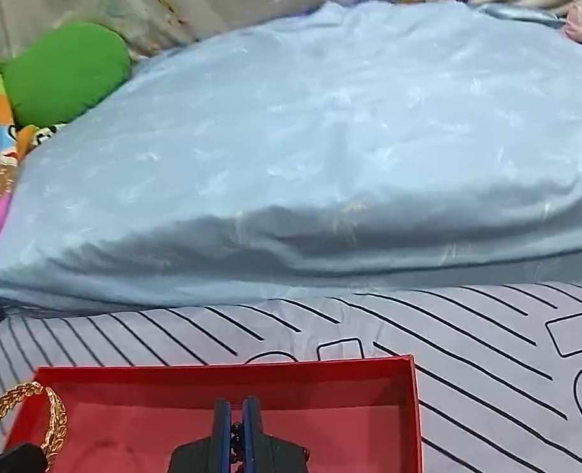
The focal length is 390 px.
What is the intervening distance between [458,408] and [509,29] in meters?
0.839

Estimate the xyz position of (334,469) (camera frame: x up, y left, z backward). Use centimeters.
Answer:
(-12.0, -2.6, -17.9)

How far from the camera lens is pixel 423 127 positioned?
14.82 inches

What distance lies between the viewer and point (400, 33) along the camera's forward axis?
0.697 metres

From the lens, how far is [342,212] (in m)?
0.311

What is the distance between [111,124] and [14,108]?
13.80 inches

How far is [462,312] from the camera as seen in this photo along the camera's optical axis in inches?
9.43

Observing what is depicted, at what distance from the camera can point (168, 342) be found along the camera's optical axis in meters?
0.277

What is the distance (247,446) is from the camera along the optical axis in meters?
0.090

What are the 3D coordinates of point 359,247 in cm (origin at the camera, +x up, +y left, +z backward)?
(-0.8, -5.7, -32.5)

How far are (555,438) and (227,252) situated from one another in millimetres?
290

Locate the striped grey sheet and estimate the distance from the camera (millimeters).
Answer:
[521,428], 171 millimeters

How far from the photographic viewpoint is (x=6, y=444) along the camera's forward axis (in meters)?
0.172

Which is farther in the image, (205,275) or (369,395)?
(205,275)

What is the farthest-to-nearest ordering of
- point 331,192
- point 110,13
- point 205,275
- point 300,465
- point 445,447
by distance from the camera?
point 110,13 → point 205,275 → point 331,192 → point 445,447 → point 300,465

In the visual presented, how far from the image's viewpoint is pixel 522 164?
1.003 feet

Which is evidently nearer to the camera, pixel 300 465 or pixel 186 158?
pixel 300 465

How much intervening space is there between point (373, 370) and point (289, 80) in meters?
0.493
